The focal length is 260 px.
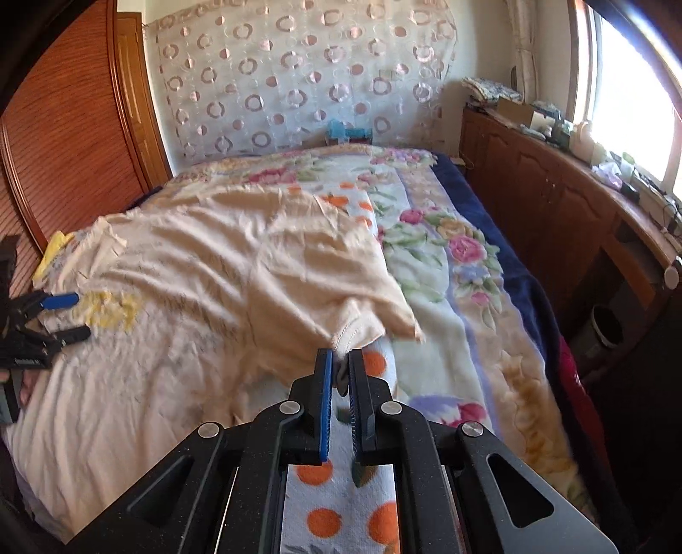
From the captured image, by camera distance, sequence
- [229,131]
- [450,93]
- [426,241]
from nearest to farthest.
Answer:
1. [426,241]
2. [450,93]
3. [229,131]

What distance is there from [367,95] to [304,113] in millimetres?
477

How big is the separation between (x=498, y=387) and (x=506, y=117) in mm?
1508

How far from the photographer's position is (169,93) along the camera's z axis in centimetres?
133.4

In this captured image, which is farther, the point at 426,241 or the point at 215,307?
the point at 426,241

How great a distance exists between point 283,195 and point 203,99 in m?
1.998

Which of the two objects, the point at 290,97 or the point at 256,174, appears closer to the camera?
the point at 256,174

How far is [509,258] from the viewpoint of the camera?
622 mm

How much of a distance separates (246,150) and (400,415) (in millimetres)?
2216

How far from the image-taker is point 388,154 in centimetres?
117.8

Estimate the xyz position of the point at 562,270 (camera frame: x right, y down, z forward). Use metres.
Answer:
(0.910, -0.085, 0.795)

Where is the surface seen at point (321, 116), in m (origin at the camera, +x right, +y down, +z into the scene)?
(-0.129, -1.274, 1.636)

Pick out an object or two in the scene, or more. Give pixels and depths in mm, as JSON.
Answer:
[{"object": "floral blanket", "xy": [448, 256], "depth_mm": 631}, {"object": "wooden cabinet", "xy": [554, 205], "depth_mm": 799}]

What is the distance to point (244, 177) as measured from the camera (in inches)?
42.28

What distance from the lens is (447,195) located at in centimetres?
86.7

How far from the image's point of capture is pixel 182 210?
0.322 m

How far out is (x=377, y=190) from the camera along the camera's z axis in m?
0.897

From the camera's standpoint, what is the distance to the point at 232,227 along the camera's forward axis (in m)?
0.289
